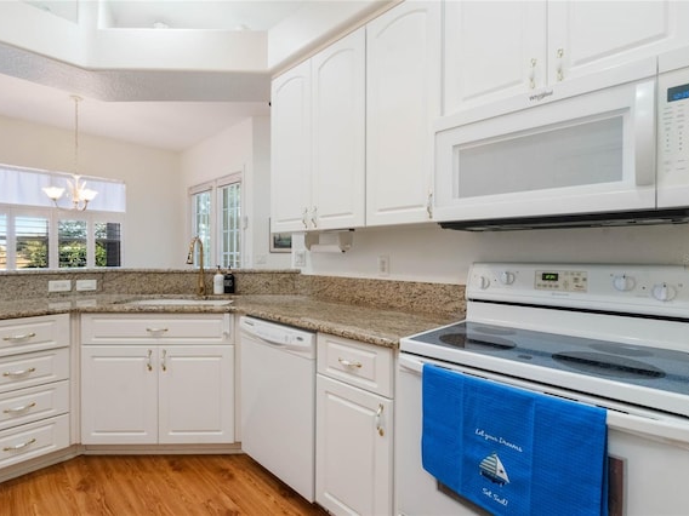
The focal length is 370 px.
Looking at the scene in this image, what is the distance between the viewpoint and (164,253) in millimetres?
5726

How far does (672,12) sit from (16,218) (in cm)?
613

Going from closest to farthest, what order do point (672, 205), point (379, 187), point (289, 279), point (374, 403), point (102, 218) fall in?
point (672, 205) < point (374, 403) < point (379, 187) < point (289, 279) < point (102, 218)

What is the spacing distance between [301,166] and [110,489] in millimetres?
1960

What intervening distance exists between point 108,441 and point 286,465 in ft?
3.67

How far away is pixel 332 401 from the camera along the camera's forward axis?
153cm

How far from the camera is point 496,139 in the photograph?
1.30 m

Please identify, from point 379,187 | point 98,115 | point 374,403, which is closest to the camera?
point 374,403

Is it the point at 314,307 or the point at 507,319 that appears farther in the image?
the point at 314,307

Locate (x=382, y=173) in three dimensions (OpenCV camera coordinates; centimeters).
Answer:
(18, -39, 171)

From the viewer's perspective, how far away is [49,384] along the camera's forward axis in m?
1.98

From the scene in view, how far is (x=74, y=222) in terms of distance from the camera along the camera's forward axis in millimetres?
5038

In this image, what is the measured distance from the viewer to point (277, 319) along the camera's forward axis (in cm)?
176

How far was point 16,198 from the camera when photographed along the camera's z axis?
447 cm

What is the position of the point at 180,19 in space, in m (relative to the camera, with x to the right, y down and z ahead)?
(-1.16, -1.69, 2.57)

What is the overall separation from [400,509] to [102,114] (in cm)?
495

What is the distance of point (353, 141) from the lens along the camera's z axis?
1826 mm

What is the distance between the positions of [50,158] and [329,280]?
464 centimetres

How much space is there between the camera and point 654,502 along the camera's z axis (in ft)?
2.73

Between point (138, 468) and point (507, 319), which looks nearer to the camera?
point (507, 319)

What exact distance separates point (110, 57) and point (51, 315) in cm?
156

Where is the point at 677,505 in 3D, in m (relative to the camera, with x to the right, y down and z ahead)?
(0.73, 0.54, 0.81)

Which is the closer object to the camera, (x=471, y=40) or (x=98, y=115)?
(x=471, y=40)
